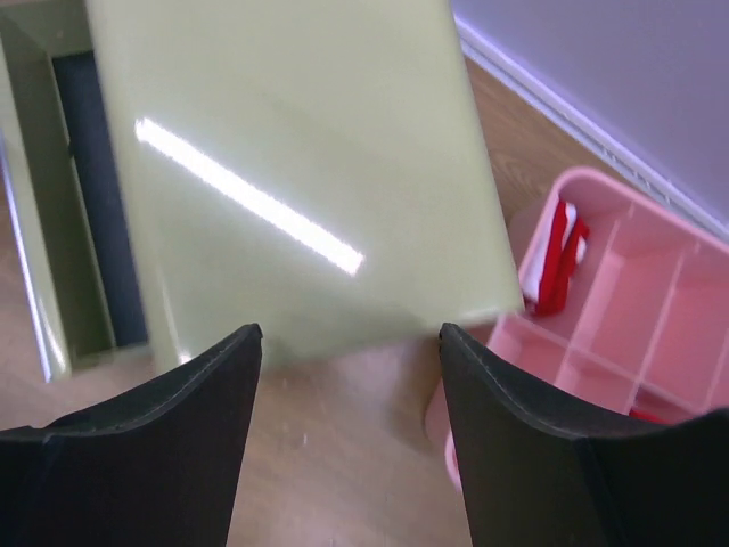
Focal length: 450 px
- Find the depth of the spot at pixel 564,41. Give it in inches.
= 14.5
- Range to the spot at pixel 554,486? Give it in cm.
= 6.0
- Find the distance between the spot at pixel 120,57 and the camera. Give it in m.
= 0.169
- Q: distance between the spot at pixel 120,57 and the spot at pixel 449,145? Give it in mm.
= 130
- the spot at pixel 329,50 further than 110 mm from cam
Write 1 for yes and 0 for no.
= 1
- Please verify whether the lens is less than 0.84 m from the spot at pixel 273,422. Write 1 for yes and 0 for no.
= 1
